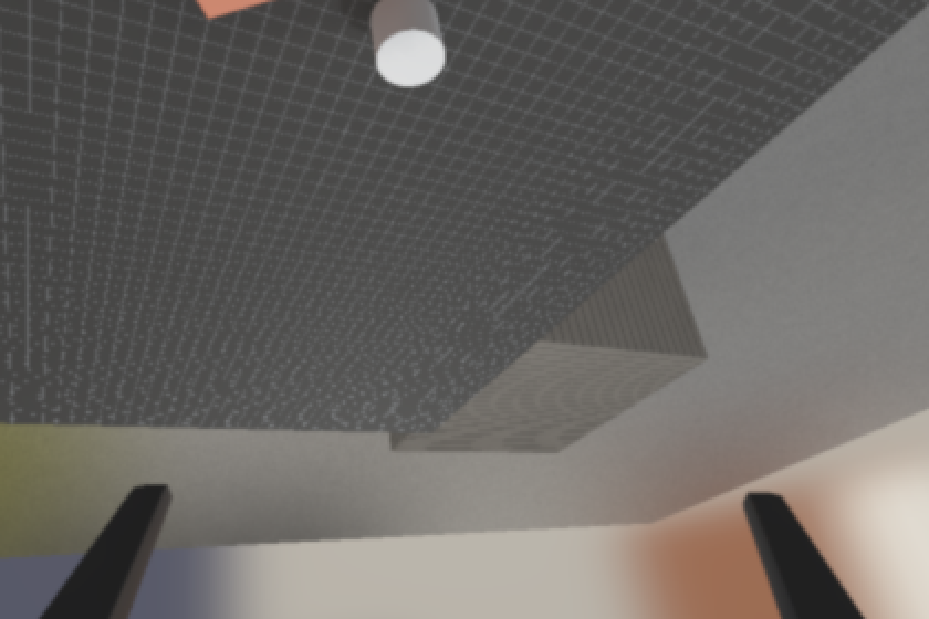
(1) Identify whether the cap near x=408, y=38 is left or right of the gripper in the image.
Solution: Left.
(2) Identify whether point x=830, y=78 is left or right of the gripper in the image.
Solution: Right.
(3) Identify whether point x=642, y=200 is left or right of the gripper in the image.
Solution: Right.
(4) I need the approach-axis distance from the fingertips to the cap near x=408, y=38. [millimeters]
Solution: Approx. 217 millimeters.
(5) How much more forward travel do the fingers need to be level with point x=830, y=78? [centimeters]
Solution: Approx. 30.4 centimeters.
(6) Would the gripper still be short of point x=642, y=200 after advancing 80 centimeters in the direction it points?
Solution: No.
